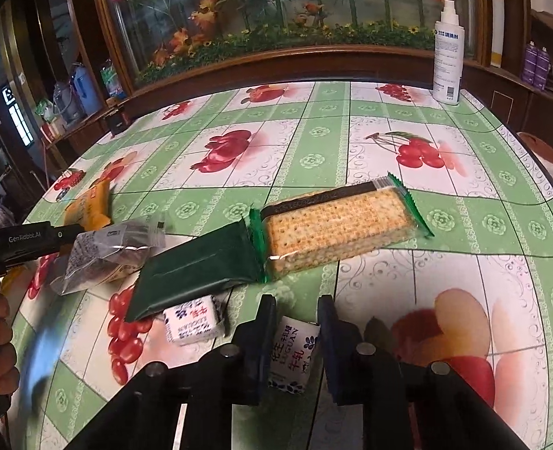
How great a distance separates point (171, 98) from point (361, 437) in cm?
140.3

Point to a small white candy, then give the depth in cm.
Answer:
(195,320), 11.9 cm

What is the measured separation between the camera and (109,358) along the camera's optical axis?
0.400 ft

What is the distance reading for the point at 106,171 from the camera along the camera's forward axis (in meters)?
0.331

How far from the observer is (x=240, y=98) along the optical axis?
393mm

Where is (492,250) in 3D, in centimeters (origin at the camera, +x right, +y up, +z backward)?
(14.4, -1.5, -12.1)

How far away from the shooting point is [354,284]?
13.1 centimetres

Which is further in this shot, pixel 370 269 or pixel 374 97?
pixel 374 97

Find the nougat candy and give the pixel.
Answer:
(293, 350)

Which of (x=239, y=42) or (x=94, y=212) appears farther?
(x=239, y=42)

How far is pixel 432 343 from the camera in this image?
97mm

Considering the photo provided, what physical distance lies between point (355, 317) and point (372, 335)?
0.013m

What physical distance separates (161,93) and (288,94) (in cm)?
107.4

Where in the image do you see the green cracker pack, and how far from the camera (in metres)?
[272, 248], 0.139 metres

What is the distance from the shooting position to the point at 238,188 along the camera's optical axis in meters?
0.214

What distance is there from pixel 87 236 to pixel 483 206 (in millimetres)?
296

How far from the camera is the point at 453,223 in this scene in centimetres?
14.3

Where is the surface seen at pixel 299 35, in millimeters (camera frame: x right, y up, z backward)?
(82, 822, -853)

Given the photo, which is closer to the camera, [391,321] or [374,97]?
[391,321]

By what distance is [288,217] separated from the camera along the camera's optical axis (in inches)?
5.92
